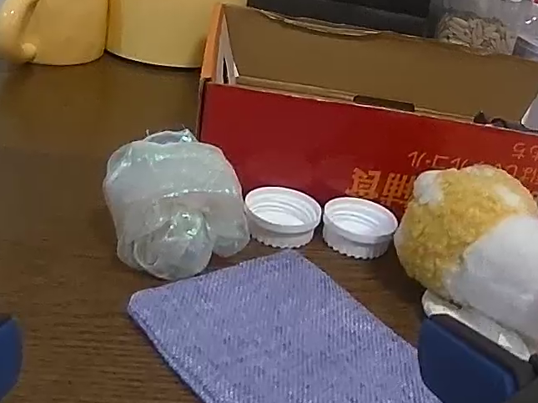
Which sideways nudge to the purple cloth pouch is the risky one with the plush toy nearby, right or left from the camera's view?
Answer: right
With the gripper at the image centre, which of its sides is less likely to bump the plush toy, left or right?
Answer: left
